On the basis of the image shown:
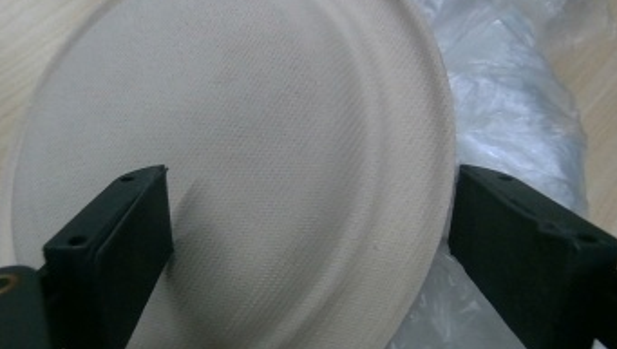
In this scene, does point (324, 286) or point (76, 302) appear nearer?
point (76, 302)

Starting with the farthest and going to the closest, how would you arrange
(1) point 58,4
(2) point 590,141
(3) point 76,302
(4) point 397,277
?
1. (1) point 58,4
2. (2) point 590,141
3. (4) point 397,277
4. (3) point 76,302

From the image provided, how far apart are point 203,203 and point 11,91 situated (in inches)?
5.86

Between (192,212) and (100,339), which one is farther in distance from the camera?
(192,212)

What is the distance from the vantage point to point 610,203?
157 millimetres

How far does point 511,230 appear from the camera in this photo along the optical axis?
0.077m

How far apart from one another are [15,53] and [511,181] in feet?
0.758

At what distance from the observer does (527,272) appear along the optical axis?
73mm

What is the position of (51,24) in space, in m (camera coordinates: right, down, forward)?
(-0.139, -0.081, 0.200)

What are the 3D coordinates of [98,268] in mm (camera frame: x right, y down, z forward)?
(-35, 16, 63)

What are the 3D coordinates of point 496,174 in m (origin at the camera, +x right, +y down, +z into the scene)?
(0.041, 0.000, 0.089)

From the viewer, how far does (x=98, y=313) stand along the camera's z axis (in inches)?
2.51

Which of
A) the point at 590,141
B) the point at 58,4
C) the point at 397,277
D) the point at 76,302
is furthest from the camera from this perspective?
the point at 58,4

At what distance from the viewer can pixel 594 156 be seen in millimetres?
165

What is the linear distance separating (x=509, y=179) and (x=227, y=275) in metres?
0.067

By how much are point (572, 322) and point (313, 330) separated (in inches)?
1.84

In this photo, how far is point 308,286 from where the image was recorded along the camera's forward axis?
0.290 ft

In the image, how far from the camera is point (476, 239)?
8.7cm

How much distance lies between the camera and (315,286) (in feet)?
0.288

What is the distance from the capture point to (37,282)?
59 mm

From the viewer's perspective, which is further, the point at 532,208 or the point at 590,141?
the point at 590,141

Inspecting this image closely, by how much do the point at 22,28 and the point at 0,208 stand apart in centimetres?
11.0
